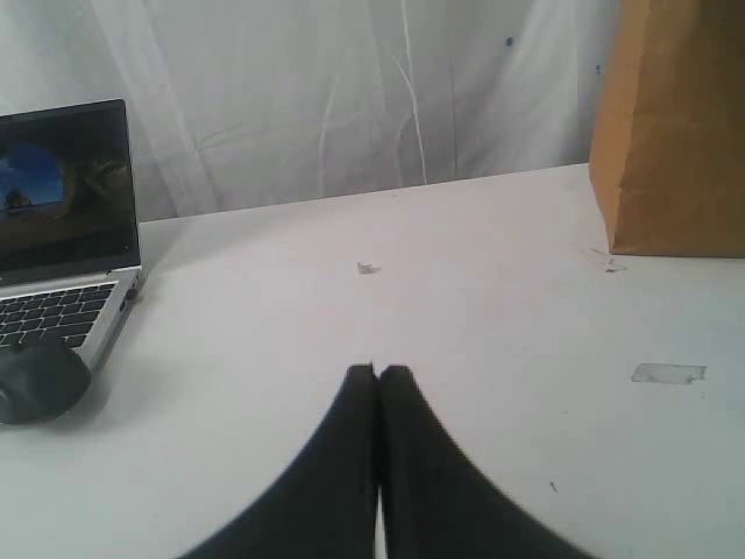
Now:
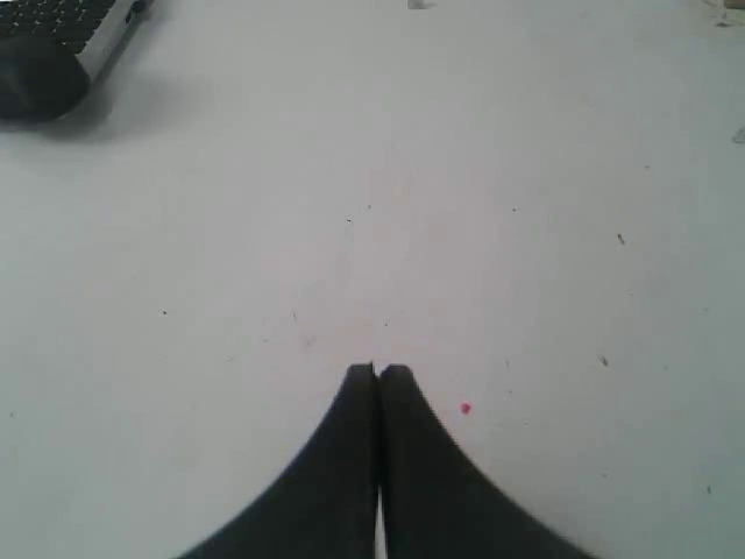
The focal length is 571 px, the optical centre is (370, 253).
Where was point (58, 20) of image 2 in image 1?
[61, 314]
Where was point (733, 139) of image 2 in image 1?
[632, 378]
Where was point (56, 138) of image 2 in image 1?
[58, 432]
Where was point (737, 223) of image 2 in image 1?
[645, 461]
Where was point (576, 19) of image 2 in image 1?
[495, 273]
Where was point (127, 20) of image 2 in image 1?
[121, 308]
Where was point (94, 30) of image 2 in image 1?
[93, 322]
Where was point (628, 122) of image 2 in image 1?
[546, 369]
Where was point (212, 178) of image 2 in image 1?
[199, 460]
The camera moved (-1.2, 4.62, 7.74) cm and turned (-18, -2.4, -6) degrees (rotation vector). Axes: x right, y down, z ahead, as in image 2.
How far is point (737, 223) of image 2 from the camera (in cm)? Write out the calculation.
Match in image 1: (645, 461)
Lens distortion: small
Without the rotation = (645, 461) rotated by (18, 2.4, 6) degrees = (642, 302)
Disparity in x = 642 - 737 = -95 px
Pixels from centre = 642 - 370 = 272 px
Depth = (focal length · move right - pixels from centre · move ahead) / disparity = (571 · (-1.2) - 272 · 7.74) / (-95) = (-685.2 - 2105.28) / (-95) = -2790.48 / (-95) = 29.4 cm
